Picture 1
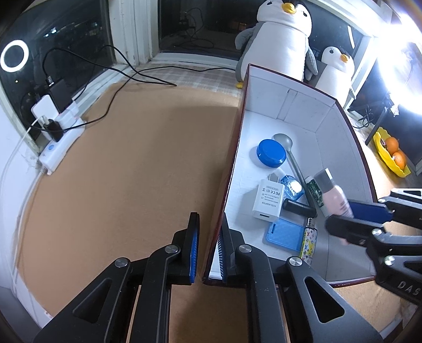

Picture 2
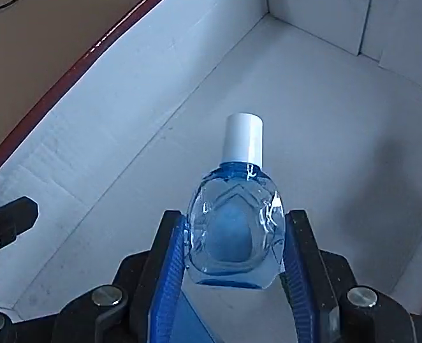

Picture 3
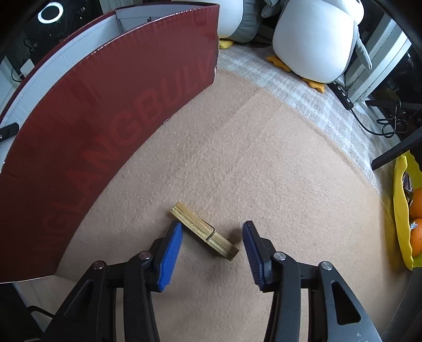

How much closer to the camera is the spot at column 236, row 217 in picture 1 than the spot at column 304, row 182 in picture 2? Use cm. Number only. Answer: 4.0
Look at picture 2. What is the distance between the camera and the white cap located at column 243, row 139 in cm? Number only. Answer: 13.0
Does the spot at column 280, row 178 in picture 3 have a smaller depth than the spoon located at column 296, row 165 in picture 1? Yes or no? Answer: yes
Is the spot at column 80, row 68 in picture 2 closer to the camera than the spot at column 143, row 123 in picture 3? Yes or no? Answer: no
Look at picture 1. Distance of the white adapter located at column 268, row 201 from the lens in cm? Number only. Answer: 18.6
